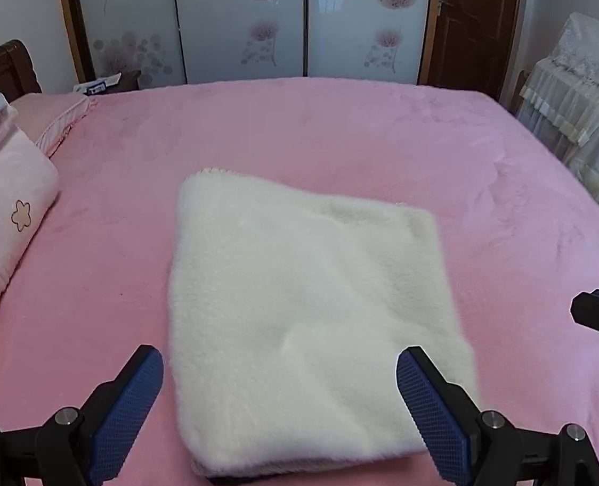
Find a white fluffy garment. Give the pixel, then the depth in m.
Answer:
(308, 321), 0.268 m

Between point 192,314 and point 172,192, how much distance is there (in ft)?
1.558

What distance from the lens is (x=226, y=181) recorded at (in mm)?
361

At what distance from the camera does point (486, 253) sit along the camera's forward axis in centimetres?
53.7

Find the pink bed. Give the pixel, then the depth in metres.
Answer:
[330, 136], 0.820 metres

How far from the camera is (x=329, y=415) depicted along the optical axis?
0.216m

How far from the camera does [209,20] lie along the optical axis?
145.5 centimetres

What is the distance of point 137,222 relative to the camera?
22.56 inches

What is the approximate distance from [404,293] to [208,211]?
8.20 inches

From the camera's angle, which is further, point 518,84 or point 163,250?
point 518,84

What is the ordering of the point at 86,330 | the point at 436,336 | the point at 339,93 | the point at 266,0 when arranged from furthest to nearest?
the point at 266,0 → the point at 339,93 → the point at 86,330 → the point at 436,336

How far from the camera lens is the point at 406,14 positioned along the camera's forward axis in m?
1.472

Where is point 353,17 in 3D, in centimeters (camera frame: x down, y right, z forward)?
(-125.9, 32.5, 149.6)

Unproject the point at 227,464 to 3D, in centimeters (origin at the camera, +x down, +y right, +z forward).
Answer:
(14.1, -4.3, 17.0)

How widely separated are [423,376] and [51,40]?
210.9 centimetres

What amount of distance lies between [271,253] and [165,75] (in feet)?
6.169

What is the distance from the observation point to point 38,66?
43.12 inches

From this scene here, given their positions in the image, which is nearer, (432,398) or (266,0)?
(432,398)

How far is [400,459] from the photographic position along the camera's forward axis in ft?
0.991
